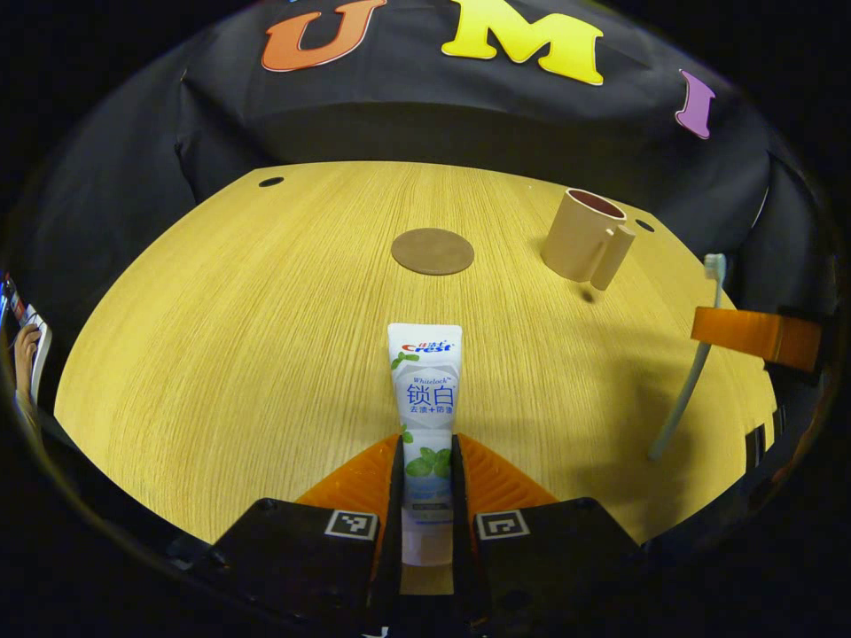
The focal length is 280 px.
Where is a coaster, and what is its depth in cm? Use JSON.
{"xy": [433, 251], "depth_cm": 27.9}
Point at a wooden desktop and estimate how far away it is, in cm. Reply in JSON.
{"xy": [240, 337], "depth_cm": 18.9}
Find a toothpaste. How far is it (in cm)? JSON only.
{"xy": [425, 403], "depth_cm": 13.0}
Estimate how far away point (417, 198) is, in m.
0.371
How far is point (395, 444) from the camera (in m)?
0.128
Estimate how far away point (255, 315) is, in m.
0.206
